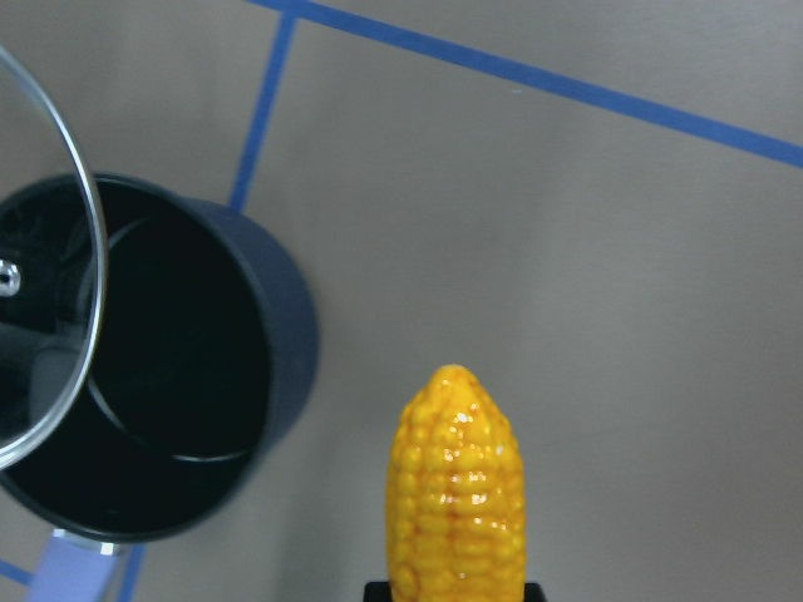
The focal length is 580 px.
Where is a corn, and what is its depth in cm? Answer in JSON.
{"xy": [456, 470], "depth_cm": 13.5}
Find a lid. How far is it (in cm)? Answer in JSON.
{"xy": [52, 232], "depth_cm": 29.2}
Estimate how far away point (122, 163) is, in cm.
35.2
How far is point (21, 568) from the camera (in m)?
0.389
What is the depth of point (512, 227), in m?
0.316
